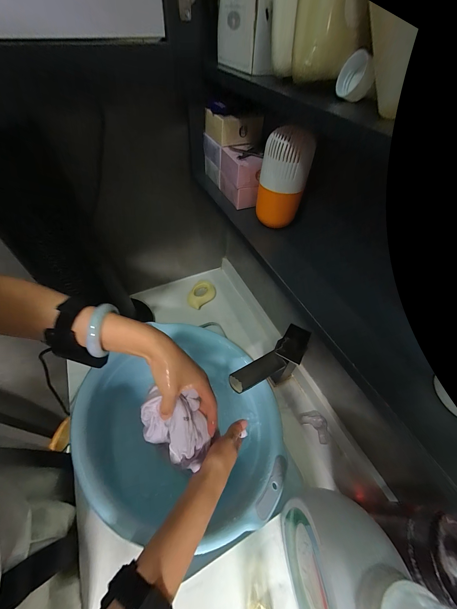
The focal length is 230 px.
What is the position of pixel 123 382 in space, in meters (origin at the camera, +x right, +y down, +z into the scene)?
(-0.232, 0.170, 0.508)

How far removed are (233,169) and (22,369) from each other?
2.817 feet

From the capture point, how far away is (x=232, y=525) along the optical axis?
1.081 feet

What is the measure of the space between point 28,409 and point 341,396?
109.3 centimetres

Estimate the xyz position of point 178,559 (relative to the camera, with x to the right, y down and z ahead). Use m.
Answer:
(-0.050, 0.249, 0.229)

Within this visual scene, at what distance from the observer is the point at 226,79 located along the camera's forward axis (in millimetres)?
305

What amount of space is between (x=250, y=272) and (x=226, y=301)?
111 mm

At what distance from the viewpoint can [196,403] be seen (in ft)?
1.11

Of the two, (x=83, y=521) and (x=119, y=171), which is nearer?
(x=83, y=521)

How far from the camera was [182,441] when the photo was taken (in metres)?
0.32

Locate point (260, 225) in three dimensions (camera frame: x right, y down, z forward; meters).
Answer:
(0.051, -0.128, 0.372)

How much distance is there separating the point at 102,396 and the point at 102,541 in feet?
0.73

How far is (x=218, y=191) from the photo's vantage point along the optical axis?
1.424 feet

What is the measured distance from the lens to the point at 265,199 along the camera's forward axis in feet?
1.08

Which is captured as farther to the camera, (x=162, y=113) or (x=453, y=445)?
(x=162, y=113)

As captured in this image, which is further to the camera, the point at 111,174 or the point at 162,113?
the point at 111,174

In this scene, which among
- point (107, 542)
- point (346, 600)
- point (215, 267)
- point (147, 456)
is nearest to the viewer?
point (346, 600)

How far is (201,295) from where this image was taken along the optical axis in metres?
0.68

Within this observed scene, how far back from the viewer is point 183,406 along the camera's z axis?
1.039 feet

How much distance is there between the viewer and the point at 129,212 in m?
0.56

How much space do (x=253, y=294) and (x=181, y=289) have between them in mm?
224

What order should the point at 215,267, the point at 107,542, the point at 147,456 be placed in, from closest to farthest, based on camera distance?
1. the point at 107,542
2. the point at 147,456
3. the point at 215,267

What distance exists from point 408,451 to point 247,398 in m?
0.31
